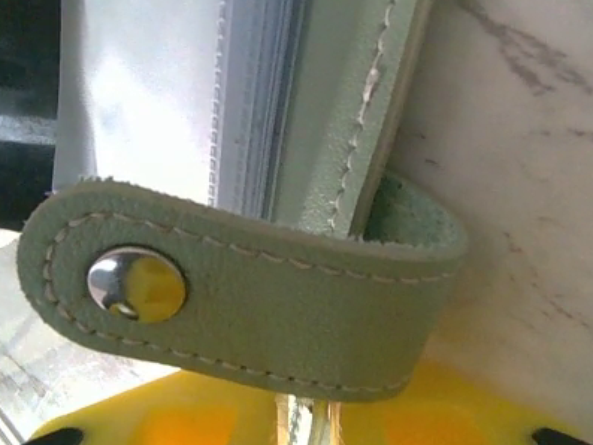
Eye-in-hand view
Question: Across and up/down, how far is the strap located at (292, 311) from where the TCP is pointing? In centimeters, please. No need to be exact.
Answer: 0 to the left; 3 up

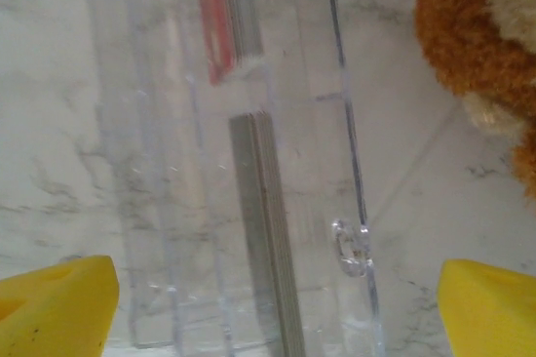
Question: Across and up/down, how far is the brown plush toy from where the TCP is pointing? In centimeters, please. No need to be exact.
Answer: 8 to the right; 5 up

